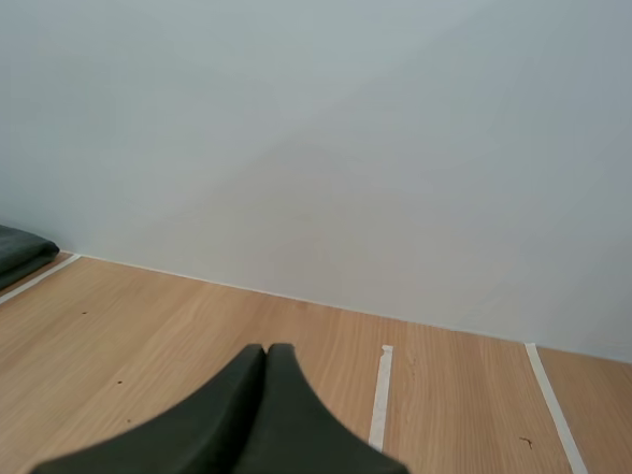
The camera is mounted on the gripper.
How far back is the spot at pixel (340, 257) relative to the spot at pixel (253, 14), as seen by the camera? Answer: Just about 84 millimetres.
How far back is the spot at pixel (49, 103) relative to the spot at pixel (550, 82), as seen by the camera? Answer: Just about 126 millimetres.
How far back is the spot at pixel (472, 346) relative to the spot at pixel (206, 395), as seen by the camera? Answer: Just about 392 millimetres.
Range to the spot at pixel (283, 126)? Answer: The camera is 453 millimetres from the spot at pixel (283, 126).
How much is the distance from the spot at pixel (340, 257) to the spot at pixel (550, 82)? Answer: Estimated: 277 millimetres.
